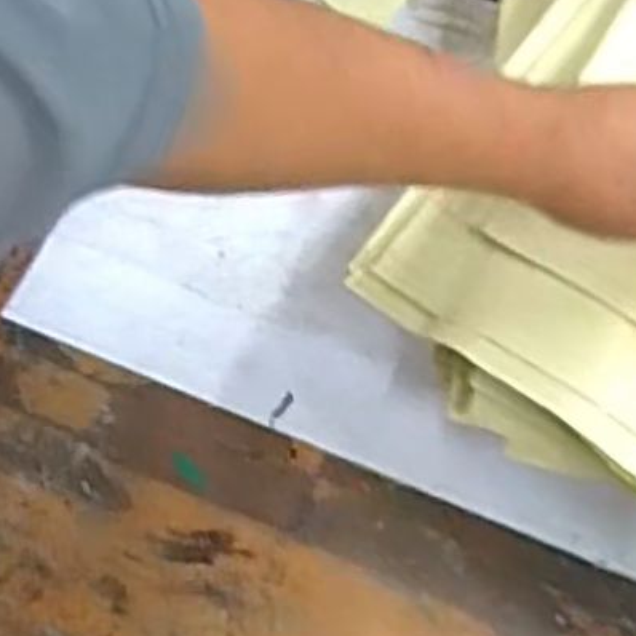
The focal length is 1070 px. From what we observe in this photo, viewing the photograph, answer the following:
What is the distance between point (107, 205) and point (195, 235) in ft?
0.230

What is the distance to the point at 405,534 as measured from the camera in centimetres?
69.8

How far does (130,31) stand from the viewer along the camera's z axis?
343mm

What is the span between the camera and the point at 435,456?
72.3 cm

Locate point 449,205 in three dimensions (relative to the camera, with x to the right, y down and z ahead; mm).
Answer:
(78, -69, 657)

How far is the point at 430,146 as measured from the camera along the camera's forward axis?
18.37 inches

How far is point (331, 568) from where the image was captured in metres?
0.680

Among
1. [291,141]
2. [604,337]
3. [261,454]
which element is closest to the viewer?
[291,141]

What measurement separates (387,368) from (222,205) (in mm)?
171

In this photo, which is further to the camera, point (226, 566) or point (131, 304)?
point (131, 304)

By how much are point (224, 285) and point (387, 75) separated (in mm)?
345

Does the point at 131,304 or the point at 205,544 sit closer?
the point at 205,544

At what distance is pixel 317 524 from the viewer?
692 mm

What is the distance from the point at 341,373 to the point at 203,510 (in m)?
0.133

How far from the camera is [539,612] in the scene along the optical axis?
686mm

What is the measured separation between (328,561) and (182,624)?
9.6cm

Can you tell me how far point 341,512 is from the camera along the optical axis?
69.9 centimetres

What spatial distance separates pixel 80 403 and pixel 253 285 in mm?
149

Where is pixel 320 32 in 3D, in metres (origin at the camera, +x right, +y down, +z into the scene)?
(0.001, -0.116, 0.429)

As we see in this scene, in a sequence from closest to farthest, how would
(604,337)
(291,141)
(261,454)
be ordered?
(291,141), (604,337), (261,454)

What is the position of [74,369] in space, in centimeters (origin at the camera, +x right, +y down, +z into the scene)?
(-16.6, 3.6, 72.7)

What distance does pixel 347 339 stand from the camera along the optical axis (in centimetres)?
75.7

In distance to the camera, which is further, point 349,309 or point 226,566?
point 349,309
